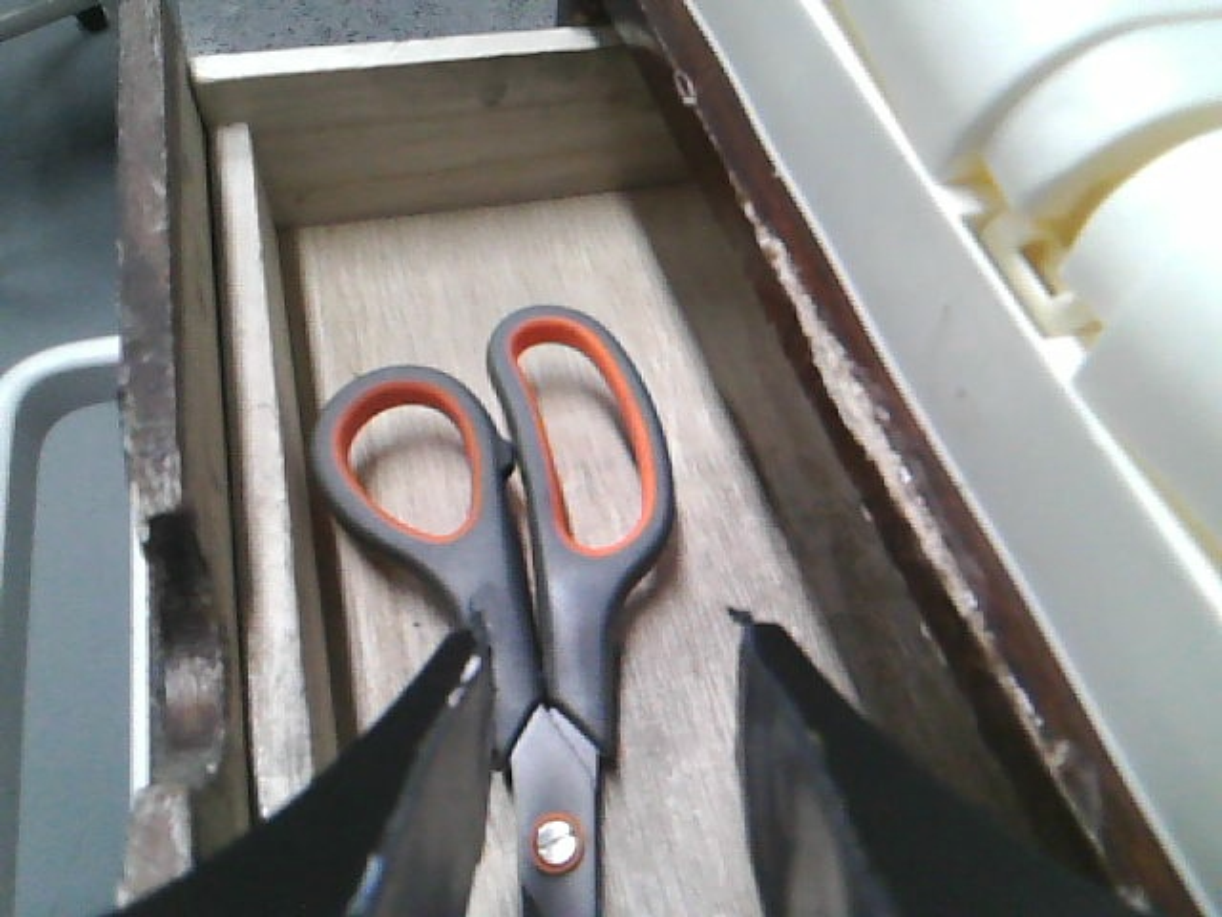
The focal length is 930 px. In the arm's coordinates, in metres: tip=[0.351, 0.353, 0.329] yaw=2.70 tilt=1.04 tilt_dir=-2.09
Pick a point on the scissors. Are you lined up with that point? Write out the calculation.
Scissors: pixel (554, 644)
Spot straight below the gripper: (576, 851)
Error right in the picture: about -0.005 m
Error up in the picture: about 0.037 m
Picture right, in the arm's axes = (cos(yaw), sin(yaw)) = (cos(2.70), sin(2.70)) = (-0.904, 0.427)
Picture up, in the arm's axes = (-sin(yaw), cos(yaw)) = (-0.427, -0.904)
Move = error right * picture right + error up * picture up = -0.005 * (-0.904, 0.427) + 0.037 * (-0.427, -0.904) = (-0.011, -0.036) m
Target = tip + move = (0.351, 0.353) + (-0.011, -0.036) = (0.340, 0.317) m
Length of the move = sqrt((-0.011)^2 + (-0.036)^2) = 0.038 m
Lined up (within 0.02 m)? 0.038 >= 0.02, so no
